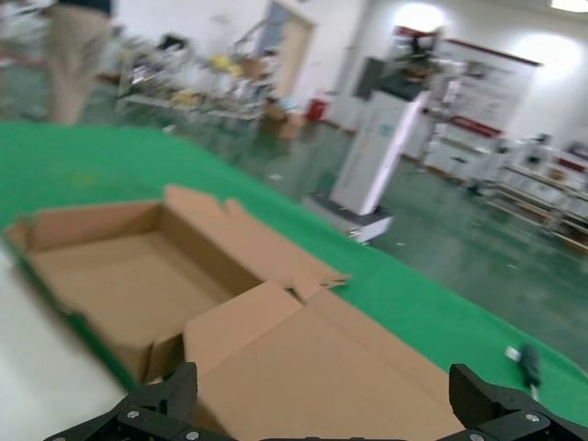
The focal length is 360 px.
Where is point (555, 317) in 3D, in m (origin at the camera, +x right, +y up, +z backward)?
(2.098, -0.767, -2.878)

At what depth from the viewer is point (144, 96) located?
15.127 ft

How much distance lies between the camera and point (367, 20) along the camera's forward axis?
257.31 inches

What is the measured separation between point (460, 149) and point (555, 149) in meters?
1.348

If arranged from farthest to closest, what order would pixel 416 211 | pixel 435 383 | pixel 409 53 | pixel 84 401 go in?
pixel 416 211
pixel 409 53
pixel 435 383
pixel 84 401

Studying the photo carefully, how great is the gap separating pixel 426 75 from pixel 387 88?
0.931ft

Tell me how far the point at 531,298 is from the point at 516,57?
170.98 inches

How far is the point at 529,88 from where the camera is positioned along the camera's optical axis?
5544 mm

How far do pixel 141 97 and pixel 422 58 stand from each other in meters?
3.619

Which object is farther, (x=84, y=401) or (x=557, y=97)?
(x=557, y=97)

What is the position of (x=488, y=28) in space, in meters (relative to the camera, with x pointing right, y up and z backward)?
(3.098, 3.123, -5.733)

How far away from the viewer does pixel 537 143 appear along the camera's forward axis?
545.2cm

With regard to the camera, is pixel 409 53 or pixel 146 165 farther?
pixel 409 53

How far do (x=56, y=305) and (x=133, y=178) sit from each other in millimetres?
398

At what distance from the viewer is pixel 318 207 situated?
2.554 m

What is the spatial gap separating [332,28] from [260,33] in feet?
4.842

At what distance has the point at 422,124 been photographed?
231.60 inches

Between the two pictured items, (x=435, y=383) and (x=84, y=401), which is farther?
(x=435, y=383)

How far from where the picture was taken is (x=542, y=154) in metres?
5.450

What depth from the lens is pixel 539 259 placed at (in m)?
4.127

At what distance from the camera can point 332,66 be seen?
270.54 inches

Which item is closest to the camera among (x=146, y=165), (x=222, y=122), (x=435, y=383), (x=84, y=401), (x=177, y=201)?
(x=84, y=401)

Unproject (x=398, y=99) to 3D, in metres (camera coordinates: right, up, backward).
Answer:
(0.673, 0.809, -2.359)
